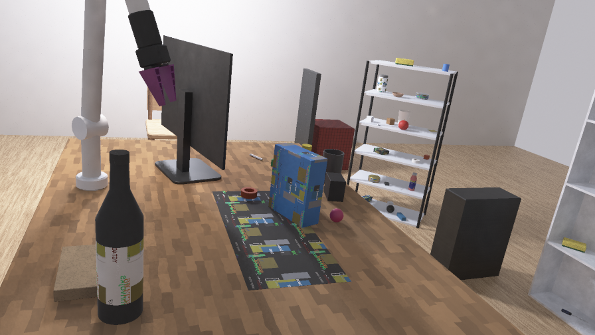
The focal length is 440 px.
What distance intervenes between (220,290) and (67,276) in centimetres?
29.0

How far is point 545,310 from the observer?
2.228 m

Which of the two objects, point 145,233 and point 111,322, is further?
point 145,233

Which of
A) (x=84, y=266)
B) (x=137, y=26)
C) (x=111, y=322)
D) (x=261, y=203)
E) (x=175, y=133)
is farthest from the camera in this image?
(x=175, y=133)

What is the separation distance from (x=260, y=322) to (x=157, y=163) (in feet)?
2.921

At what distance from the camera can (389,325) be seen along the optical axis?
2.790 ft

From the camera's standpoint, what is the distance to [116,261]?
0.724 meters

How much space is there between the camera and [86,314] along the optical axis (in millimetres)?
780

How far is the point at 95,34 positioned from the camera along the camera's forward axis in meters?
1.143

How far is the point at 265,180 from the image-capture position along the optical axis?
153.0 centimetres

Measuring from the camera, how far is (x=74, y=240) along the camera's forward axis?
39.60 inches

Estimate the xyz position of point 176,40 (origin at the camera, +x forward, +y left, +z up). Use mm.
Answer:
(1491, 410, 430)

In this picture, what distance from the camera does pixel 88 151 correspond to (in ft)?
4.105

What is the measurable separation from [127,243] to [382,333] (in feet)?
1.596

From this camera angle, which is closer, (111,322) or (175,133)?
(111,322)

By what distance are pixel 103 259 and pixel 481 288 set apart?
2.137 metres

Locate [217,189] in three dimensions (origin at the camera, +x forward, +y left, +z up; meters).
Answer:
(1.398, 0.254, -0.071)

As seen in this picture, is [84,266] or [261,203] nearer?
[84,266]

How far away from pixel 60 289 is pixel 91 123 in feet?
1.851

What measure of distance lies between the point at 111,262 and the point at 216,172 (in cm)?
80.8

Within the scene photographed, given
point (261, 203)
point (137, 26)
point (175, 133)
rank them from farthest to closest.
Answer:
1. point (175, 133)
2. point (261, 203)
3. point (137, 26)

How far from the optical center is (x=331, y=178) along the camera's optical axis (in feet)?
4.654

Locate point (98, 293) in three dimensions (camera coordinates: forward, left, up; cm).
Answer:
(75.5, 34.1, -21.5)
